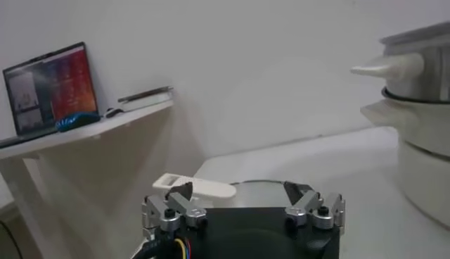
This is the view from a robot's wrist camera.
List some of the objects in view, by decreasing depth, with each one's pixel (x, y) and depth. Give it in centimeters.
laptop: [43, 90], 79.1 cm
book: [166, 89], 67.4 cm
book: [151, 100], 66.2 cm
blue computer mouse: [74, 120], 50.9 cm
white pot with handle: [423, 129], 24.8 cm
white rice cooker: [415, 65], 22.9 cm

